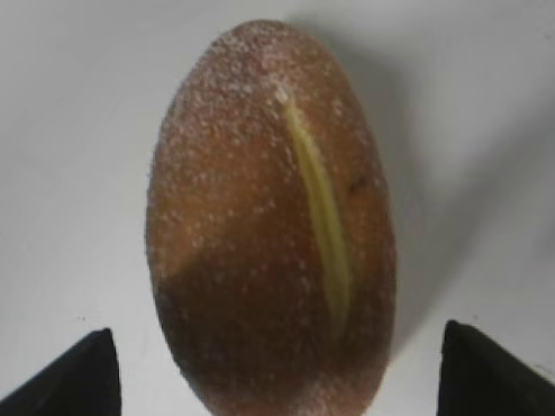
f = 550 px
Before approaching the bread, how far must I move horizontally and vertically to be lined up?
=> 0.1 cm left, 2.8 cm up
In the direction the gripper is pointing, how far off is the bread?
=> 1.0 cm
